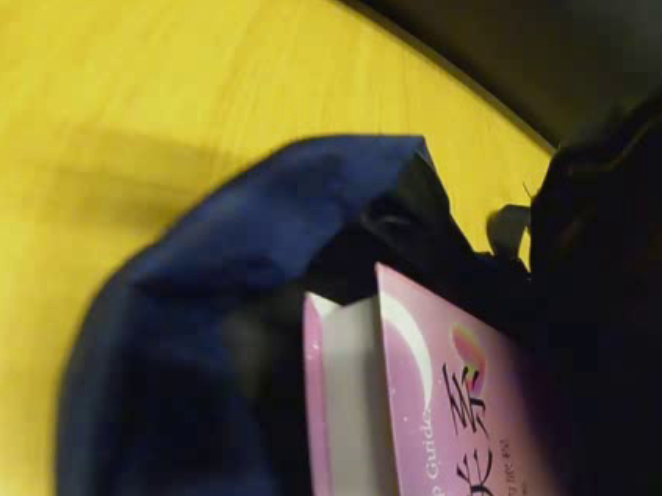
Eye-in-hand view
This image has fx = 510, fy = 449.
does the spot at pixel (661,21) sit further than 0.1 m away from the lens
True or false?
True
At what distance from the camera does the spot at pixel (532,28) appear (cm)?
The camera is 34.1 cm from the spot at pixel (532,28).
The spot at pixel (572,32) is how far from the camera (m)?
Depth: 0.332 m.
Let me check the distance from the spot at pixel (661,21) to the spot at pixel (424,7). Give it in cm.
About 17.8 cm.
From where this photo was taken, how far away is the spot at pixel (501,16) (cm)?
Its depth is about 33.7 cm.
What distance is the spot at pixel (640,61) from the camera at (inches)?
It's 13.3 in away.
